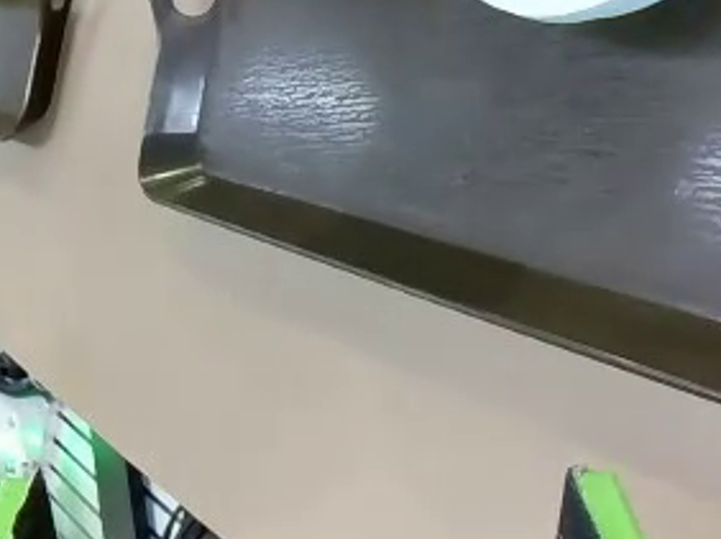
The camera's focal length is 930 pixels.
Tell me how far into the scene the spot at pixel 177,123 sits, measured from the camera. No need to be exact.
approx. 479 mm

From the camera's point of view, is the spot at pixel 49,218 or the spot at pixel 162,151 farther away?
the spot at pixel 49,218

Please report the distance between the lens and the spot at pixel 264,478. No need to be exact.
approx. 438 mm

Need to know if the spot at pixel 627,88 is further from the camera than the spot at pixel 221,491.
no

